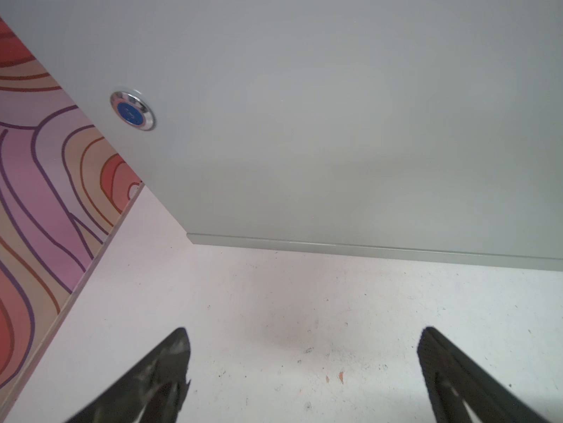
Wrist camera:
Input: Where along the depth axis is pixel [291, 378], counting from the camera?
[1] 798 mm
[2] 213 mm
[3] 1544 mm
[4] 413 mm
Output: [2]
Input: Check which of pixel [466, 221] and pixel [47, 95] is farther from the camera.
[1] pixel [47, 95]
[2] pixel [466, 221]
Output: [1]
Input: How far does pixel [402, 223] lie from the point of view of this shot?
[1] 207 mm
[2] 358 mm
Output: [1]
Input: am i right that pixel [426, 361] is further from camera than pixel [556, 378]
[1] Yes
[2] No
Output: [2]
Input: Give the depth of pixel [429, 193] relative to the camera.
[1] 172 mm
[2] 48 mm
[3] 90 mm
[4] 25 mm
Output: [1]
